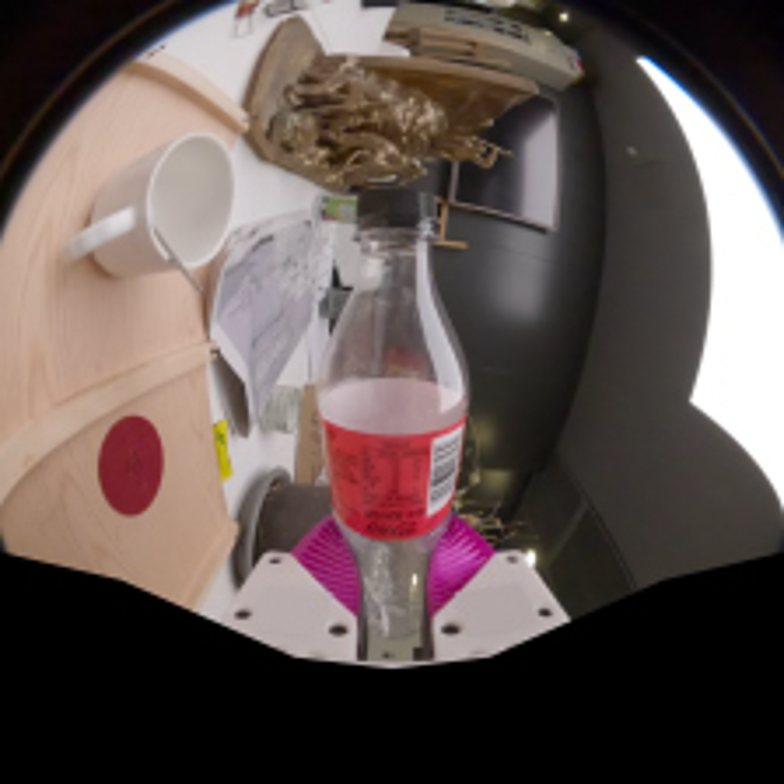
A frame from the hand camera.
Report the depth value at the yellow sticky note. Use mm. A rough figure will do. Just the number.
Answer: 365
